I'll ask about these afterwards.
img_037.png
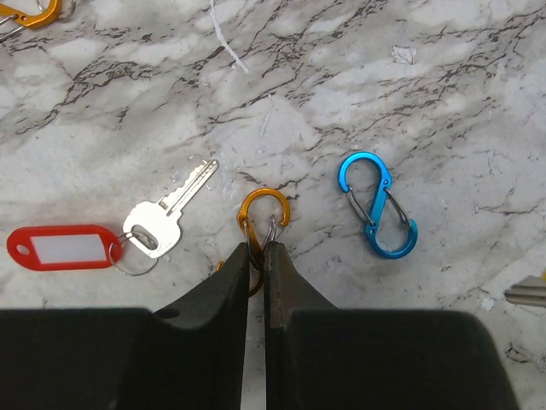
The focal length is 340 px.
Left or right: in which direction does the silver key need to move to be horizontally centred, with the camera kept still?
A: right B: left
A
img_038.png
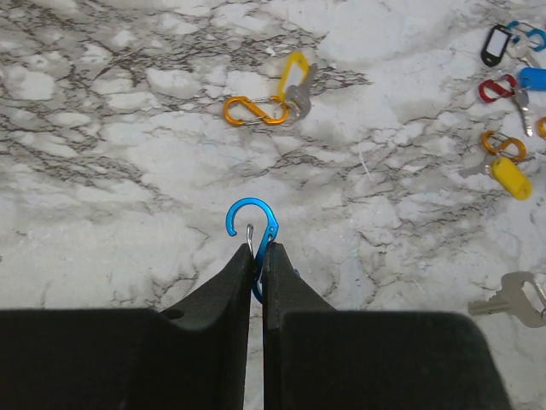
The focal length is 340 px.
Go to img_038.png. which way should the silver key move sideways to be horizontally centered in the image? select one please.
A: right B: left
B
